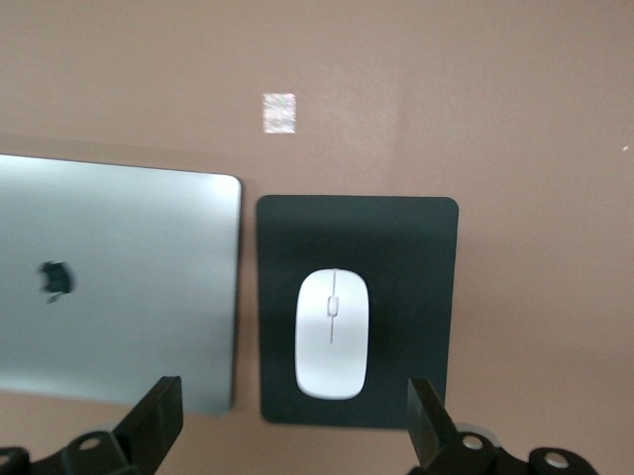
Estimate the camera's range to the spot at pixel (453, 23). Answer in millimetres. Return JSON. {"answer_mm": 281}
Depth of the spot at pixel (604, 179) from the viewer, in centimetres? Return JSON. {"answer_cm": 29.3}
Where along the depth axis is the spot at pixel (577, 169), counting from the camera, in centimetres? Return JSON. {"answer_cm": 29.3}
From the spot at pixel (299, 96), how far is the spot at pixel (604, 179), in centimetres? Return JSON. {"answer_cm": 24.4}
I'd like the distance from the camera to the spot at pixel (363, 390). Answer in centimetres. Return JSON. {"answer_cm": 33.5}
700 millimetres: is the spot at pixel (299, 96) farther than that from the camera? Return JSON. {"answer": false}
